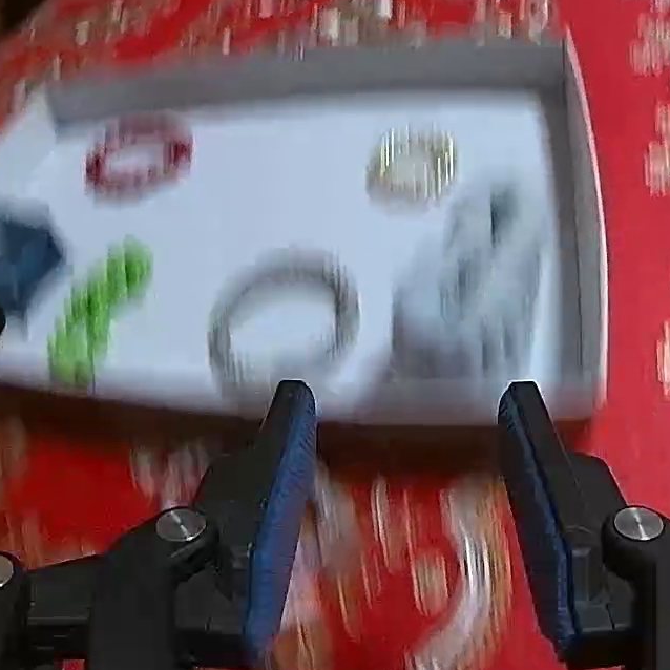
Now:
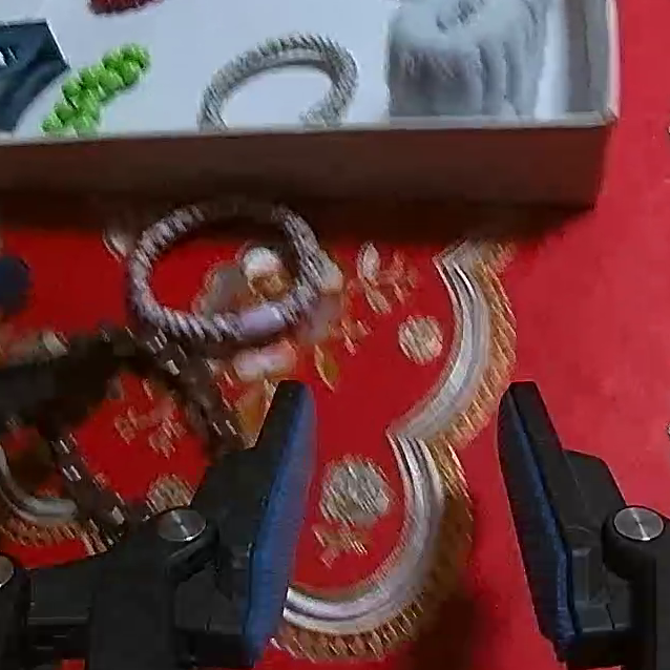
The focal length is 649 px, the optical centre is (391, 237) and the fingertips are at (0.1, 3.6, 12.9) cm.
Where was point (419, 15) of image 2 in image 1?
[422, 288]
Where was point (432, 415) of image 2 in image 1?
[444, 651]
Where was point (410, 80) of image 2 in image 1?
[415, 365]
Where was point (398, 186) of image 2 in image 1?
[402, 427]
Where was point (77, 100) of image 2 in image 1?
[84, 311]
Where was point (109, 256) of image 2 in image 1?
[135, 485]
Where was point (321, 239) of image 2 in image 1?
[334, 472]
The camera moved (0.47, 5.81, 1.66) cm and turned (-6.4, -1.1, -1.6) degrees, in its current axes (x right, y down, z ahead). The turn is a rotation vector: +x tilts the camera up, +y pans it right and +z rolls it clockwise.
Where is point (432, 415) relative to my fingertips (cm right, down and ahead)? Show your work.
Same point in image 1: (444, 651)
Lens distortion: too large to triangulate
Depth ≈ 15.4 cm
Right of the camera = (x - centre x) · depth / focal length = (432 - 391) · 15.4 / 649 = 1.0 cm
Down from the camera = (y - centre y) · depth / focal length = (415 - 237) · 15.4 / 649 = 4.2 cm
From the fingertips = (right, down, depth) - fingertips = (1.0, 4.2, 15.4) - (0.1, 3.6, 12.9) = (0.9, 0.6, 2.5) cm
Would the fingertips close on that exact spot? no
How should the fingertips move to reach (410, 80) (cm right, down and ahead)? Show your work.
Same point in image 1: (415, 365)
Lens distortion: small
Without the rotation = (415, 365) rotated by (6.4, 1.1, 1.6) degrees = (424, 292)
Disparity in y = 292 - 80 = 212 px
Pixels from centre = 292 - 237 = 55 px
Depth = (focal length · move down - pixels from centre · move ahead) / disparity = (649 · 5.81 - 55 · 1.66) / 212 = (3770.69 - 91.3) / 212 = 3679.39 / 212 = 17.4 cm
Right of the camera = (x - centre x) · depth / focal length = (410 - 391) · 17.4 / 649 = 0.5 cm
Down from the camera = (y - centre y) · depth / focal length = (80 - 237) · 17.4 / 649 = -4.2 cm
From the fingertips = (right, down, depth) - fingertips = (0.5, -4.2, 17.4) - (0.1, 3.6, 12.9) = (0.4, -7.8, 4.5) cm
Would the fingertips close on that exact spot? no
